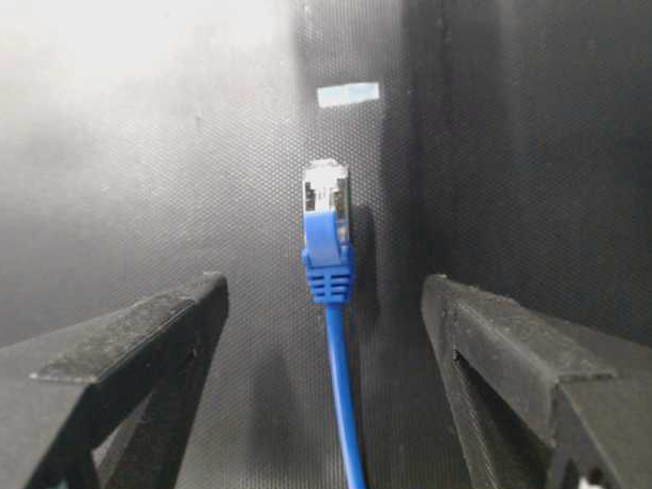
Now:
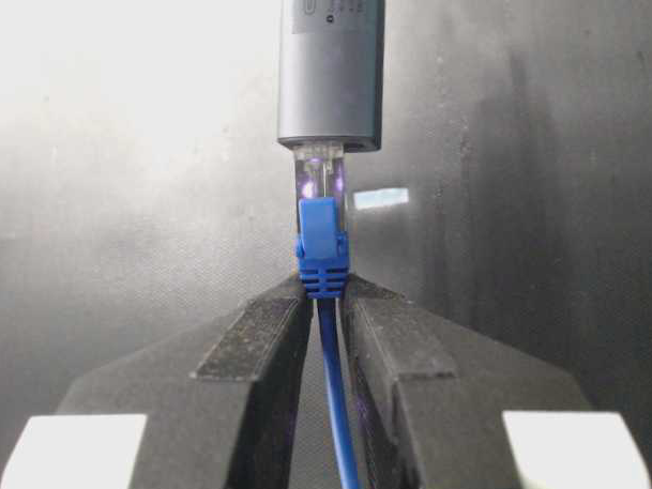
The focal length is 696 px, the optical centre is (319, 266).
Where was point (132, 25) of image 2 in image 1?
out of view
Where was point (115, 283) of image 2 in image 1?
[41, 194]
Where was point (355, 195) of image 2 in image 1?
[319, 91]
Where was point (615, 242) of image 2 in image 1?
[616, 144]
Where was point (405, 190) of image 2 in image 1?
[375, 85]
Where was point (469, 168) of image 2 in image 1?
[451, 59]
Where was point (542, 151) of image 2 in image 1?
[535, 39]
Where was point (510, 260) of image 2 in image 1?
[496, 165]
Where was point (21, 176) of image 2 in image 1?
out of view
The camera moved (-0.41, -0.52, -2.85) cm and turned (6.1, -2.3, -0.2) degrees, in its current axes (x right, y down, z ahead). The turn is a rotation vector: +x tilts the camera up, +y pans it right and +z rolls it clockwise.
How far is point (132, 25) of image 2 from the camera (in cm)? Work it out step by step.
Same point in image 1: out of view, so can't triangulate
Depth ≈ 27.7 cm
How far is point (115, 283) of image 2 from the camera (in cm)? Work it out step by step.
Same point in image 1: (41, 194)
Lens distortion: small
Without the rotation = (41, 194) rotated by (-6.1, 2.3, 0.2) degrees = (74, 268)
Parallax in x = 74 - 115 = -41 px
Pixels from centre = 74 - 319 = -245 px
Depth = (focal length · move right - pixels from centre · move ahead) / parallax = (696 · (-0.41) - (-245) · (-2.85)) / (-41) = (-285.36 - 698.25) / (-41) = -983.61 / (-41) = 24.0 cm
